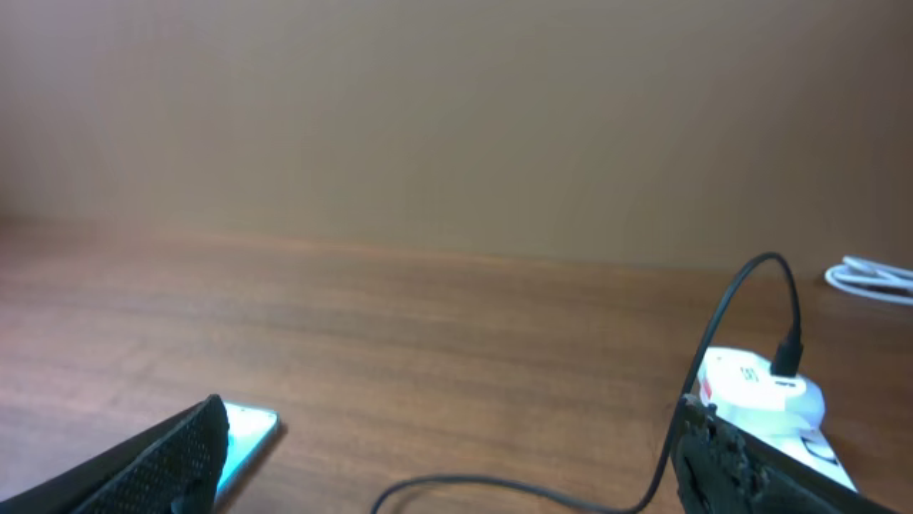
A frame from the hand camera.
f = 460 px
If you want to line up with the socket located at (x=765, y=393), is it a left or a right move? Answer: Right
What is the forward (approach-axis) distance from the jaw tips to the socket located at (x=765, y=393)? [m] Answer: 0.173 metres
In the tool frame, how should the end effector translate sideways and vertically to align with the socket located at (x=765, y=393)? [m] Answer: Right 0.210 metres, then down 0.141 metres
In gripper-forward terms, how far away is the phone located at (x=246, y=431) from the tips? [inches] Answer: 7.4 inches
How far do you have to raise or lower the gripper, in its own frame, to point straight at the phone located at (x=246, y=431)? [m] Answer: Down 0.193 metres
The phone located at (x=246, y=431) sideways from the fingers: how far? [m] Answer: Left 0.156 metres
